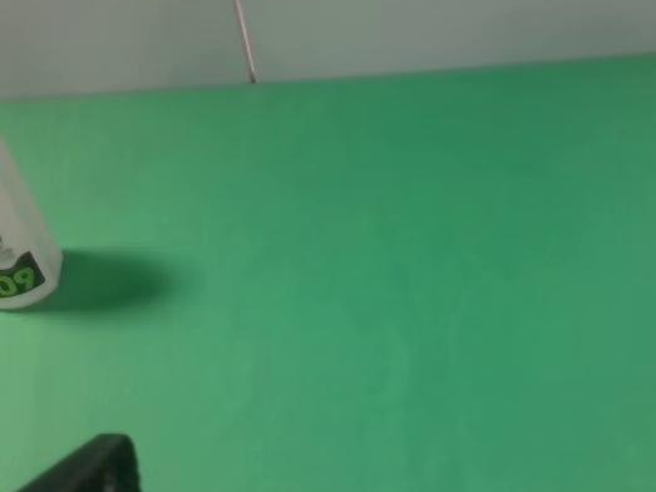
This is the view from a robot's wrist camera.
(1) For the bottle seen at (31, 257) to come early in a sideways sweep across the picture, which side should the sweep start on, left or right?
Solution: left
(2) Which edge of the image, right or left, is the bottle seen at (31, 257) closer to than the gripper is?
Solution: left
